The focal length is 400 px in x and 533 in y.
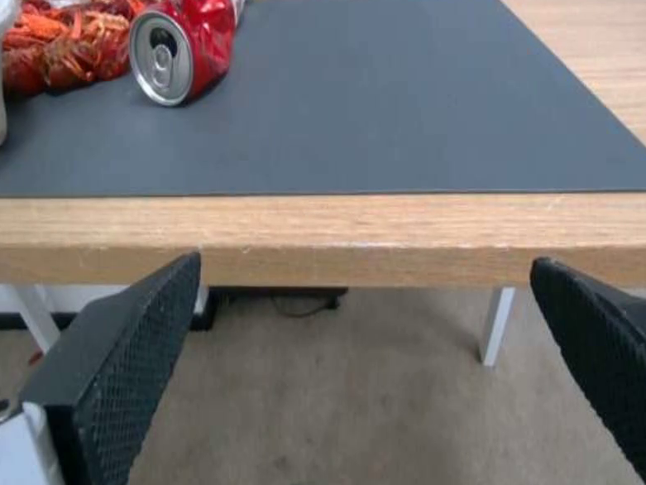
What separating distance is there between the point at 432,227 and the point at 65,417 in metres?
0.170

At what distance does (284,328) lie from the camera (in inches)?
45.34

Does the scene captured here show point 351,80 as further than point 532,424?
No

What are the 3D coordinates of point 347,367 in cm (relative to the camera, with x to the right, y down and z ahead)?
(6.6, 24.9, 105.9)

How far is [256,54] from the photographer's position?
15.58 inches

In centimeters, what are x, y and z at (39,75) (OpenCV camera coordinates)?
(-22.8, -10.0, 32.3)

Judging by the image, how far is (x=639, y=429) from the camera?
0.080m

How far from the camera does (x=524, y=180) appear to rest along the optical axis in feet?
0.733

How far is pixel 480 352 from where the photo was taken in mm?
1049

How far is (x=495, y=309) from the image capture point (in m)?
0.960

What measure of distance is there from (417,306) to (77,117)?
1.021 metres

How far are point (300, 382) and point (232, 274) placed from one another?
86.6 centimetres

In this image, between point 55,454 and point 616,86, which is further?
point 616,86

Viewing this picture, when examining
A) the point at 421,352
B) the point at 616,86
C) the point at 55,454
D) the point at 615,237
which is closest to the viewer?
the point at 55,454

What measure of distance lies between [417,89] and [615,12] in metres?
0.303

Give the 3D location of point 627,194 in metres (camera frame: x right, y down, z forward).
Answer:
(0.162, -0.019, 0.209)

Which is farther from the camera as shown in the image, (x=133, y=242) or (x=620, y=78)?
(x=620, y=78)

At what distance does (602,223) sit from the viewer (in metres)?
0.194

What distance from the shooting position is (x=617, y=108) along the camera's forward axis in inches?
10.98

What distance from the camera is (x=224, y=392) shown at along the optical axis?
1019 mm

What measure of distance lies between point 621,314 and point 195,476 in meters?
0.949

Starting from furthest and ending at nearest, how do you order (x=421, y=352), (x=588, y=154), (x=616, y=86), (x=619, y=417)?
(x=421, y=352), (x=616, y=86), (x=588, y=154), (x=619, y=417)

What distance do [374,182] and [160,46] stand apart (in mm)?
182
